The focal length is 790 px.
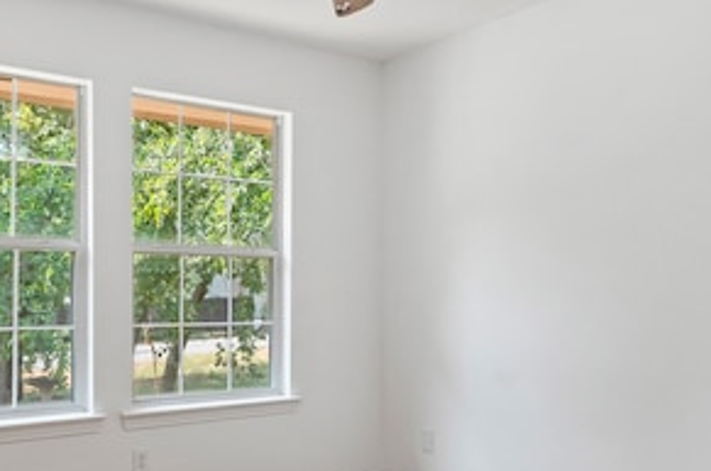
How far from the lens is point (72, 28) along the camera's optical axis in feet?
11.6

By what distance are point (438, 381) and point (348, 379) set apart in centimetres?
54

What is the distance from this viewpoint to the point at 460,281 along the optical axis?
416cm

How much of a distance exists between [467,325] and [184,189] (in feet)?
5.31

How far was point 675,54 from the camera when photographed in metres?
3.31

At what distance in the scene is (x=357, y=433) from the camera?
4.51m

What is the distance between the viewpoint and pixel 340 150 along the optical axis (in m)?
4.52

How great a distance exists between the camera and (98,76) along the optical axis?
362cm

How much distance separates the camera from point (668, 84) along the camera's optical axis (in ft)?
10.9

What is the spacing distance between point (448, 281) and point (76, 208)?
194cm

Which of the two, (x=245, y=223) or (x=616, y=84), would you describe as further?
(x=245, y=223)

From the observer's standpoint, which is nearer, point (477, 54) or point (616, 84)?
point (616, 84)

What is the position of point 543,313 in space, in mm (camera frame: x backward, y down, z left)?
(-3728, 369, -859)

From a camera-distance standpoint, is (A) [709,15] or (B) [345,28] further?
(B) [345,28]

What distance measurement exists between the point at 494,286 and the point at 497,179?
21.0 inches

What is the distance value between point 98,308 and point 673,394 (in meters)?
2.48

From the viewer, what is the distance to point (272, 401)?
412cm

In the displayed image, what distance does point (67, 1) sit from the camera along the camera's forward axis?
3534 mm

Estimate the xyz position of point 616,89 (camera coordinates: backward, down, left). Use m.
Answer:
(-3.51, -0.61, -1.10)

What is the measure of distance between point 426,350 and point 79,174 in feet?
6.70

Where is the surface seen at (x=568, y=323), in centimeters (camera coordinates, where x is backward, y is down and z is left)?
(-362, 40, -94)
